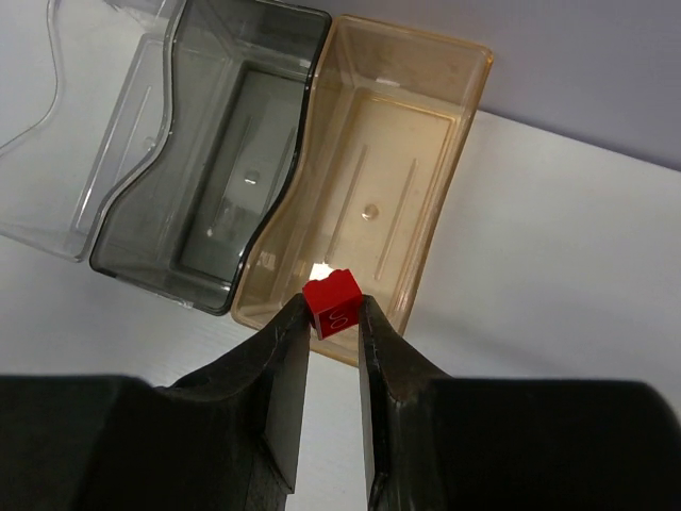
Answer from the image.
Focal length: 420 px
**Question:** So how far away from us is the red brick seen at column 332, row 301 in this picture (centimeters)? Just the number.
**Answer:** 13.4

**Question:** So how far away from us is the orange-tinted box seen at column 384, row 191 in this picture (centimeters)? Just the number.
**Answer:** 25.8

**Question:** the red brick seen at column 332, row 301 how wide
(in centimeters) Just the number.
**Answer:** 1.7

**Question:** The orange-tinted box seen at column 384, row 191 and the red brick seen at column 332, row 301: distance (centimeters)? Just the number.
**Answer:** 13.8

